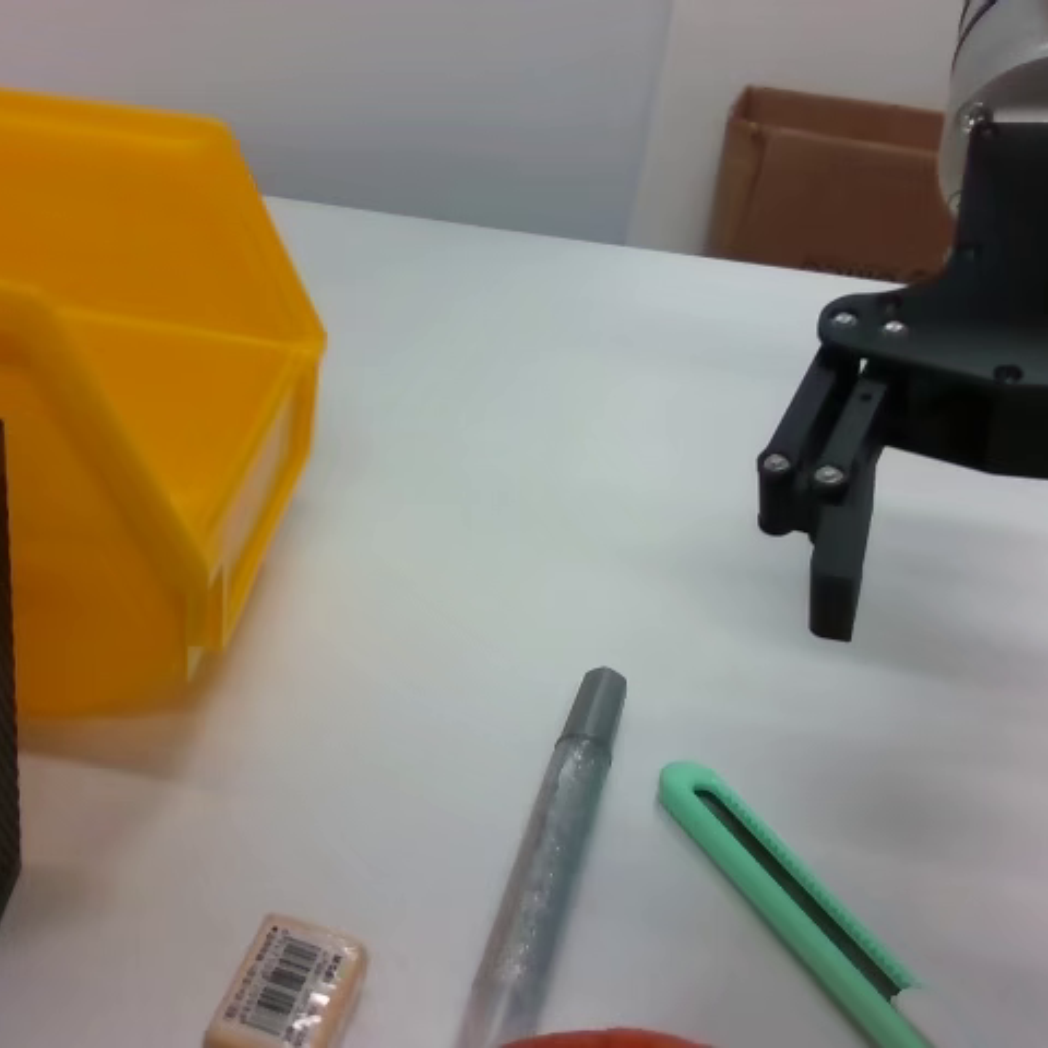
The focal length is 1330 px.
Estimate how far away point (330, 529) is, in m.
0.427
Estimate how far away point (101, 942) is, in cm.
27.8
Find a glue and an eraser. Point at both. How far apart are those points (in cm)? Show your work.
Glue: at (544, 872), depth: about 28.9 cm
Eraser: at (289, 983), depth: about 25.7 cm
Gap in the image plane: about 5.5 cm
Depth gap = 28.9 - 25.7 = 3.2 cm
Distance = sqrt(gap in the image plane^2 + depth gap^2) = sqrt(5.5^2 + 3.2^2) = 6.4 cm
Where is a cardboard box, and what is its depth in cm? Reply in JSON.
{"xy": [828, 188], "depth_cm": 231.3}
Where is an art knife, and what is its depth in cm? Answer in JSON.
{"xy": [784, 887], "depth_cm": 29.9}
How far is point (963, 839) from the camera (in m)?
0.329
